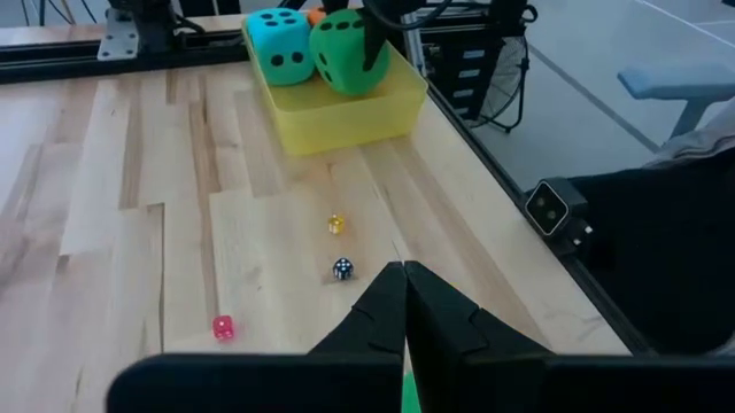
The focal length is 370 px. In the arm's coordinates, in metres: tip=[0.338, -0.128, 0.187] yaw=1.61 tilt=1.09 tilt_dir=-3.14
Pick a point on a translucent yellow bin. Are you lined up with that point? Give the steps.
Translucent yellow bin: at (325, 121)
Where the gripper would land, going straight down: below the picture
Offset right in the picture ≈ -0.051 m
Offset up in the picture ≈ 0.293 m
Picture right, in the arm's axes = (cos(yaw), sin(yaw)) = (cos(1.61), sin(1.61)) = (-0.039, 0.999)
Picture up, in the arm's axes = (-sin(yaw), cos(yaw)) = (-0.999, -0.039)
Move = offset right × picture right + offset up × picture up = -0.051 × (-0.039, 0.999) + 0.293 × (-0.999, -0.039) = (-0.291, -0.062) m
Goal = tip + move = (0.338, -0.128) + (-0.291, -0.062) = (0.047, -0.190) m
Distance to move = √((-0.291)² + (-0.062)²) = 0.298 m
Lined up (within 0.02 m)? 0.298 ≥ 0.02, so no
